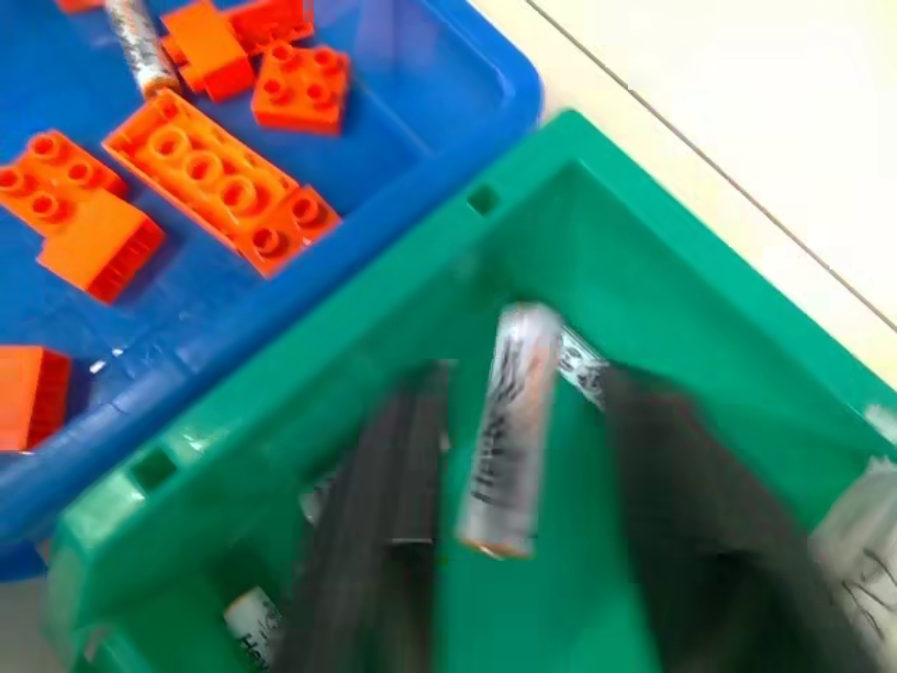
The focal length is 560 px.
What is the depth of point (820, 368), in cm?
11.5
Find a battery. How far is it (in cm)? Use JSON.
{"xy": [154, 73], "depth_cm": 19.8}
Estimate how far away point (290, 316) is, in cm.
13.0
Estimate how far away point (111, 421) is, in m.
0.119
